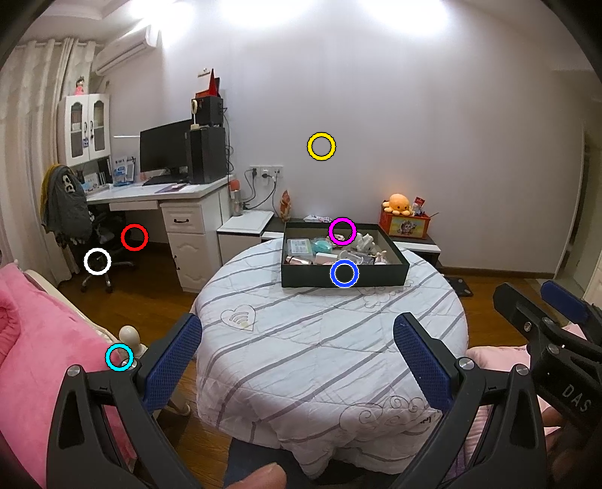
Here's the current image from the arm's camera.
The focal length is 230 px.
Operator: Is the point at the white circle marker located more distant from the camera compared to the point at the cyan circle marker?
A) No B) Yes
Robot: B)
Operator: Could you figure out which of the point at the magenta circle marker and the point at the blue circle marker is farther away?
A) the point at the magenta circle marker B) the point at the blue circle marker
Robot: A)
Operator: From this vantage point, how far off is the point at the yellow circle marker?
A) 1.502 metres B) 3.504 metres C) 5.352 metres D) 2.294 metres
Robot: A)
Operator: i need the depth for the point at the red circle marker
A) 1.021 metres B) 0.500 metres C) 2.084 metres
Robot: C)
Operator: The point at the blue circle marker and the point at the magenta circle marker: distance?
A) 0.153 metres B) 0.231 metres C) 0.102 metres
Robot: B)
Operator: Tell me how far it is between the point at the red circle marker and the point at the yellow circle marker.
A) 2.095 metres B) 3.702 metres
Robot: A)
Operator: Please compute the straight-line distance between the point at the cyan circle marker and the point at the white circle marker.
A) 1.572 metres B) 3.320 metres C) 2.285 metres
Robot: A)
